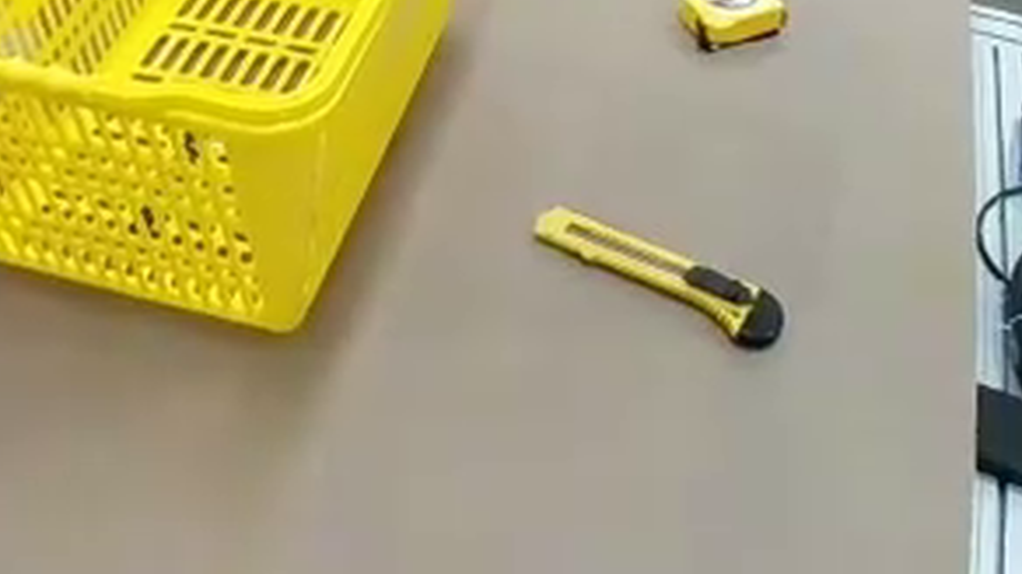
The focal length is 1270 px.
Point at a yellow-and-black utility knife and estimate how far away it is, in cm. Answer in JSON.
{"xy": [747, 313], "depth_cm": 65.7}
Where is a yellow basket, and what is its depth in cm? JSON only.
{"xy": [148, 26], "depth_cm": 78.5}
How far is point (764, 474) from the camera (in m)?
0.605
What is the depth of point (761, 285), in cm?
68.7
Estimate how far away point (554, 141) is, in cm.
75.0
